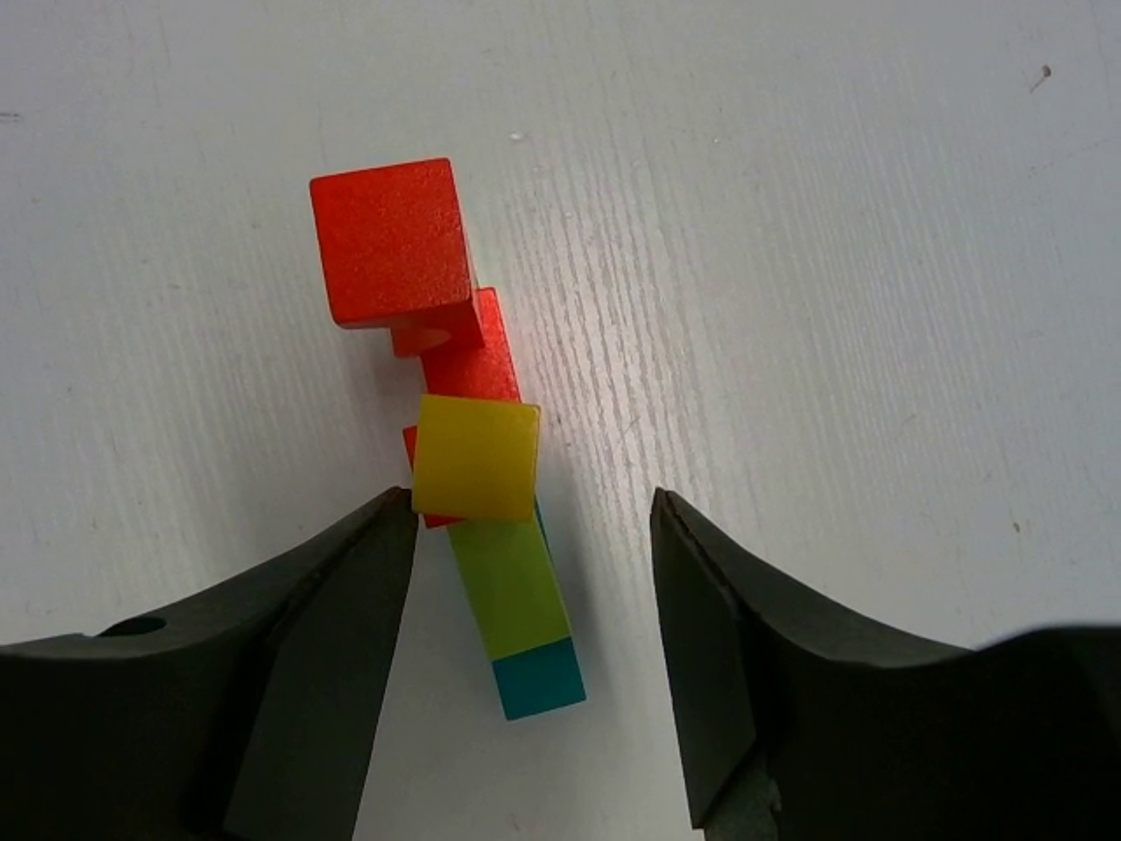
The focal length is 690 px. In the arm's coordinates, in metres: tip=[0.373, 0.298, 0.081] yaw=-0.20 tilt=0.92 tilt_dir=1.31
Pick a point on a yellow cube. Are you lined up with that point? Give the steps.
Yellow cube: at (477, 459)
Spot straight below the gripper: (531, 507)
Offset right in the picture ≈ -0.012 m
Offset up in the picture ≈ 0.011 m
Picture right, in the arm's axes = (cos(yaw), sin(yaw)) = (cos(-0.20), sin(-0.20)) = (0.980, -0.199)
Picture up, in the arm's axes = (-sin(yaw), cos(yaw)) = (0.199, 0.980)
Move = offset right × picture right + offset up × picture up = -0.012 × (0.980, -0.199) + 0.011 × (0.199, 0.980) = (-0.010, 0.013) m
Target = tip + move = (0.373, 0.298) + (-0.010, 0.013) = (0.363, 0.311) m
Distance to move = √((-0.010)² + 0.013²) = 0.016 m
Lined up (within 0.02 m)? 0.016 < 0.02, so yes
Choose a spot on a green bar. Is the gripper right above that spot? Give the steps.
Green bar: at (510, 587)
Spot straight below the gripper: (531, 507)
Offset right in the picture ≈ -0.004 m
Offset up in the picture ≈ -0.025 m
Picture right, in the arm's axes = (cos(yaw), sin(yaw)) = (cos(-0.20), sin(-0.20)) = (0.980, -0.199)
Picture up, in the arm's axes = (-sin(yaw), cos(yaw)) = (0.199, 0.980)
Move = offset right × picture right + offset up × picture up = -0.004 × (0.980, -0.199) + (-0.025) × (0.199, 0.980) = (-0.009, -0.024) m
Target = tip + move = (0.373, 0.298) + (-0.009, -0.024) = (0.364, 0.274) m
Distance to move = √((-0.009)² + (-0.024)²) = 0.026 m
Lined up (within 0.02 m)? 0.026 ≥ 0.02, so no
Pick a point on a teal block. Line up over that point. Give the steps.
Teal block: at (538, 677)
Spot straight below the gripper: (531, 507)
Offset right in the picture ≈ 0.005 m
Offset up in the picture ≈ -0.055 m
Picture right, in the arm's axes = (cos(yaw), sin(yaw)) = (cos(-0.20), sin(-0.20)) = (0.980, -0.199)
Picture up, in the arm's axes = (-sin(yaw), cos(yaw)) = (0.199, 0.980)
Move = offset right × picture right + offset up × picture up = 0.005 × (0.980, -0.199) + (-0.055) × (0.199, 0.980) = (-0.006, -0.055) m
Target = tip + move = (0.373, 0.298) + (-0.006, -0.055) = (0.367, 0.243) m
Distance to move = √((-0.006)² + (-0.055)²) = 0.055 m
Lined up before moving (within 0.02 m)? 0.055 ≥ 0.02, so no
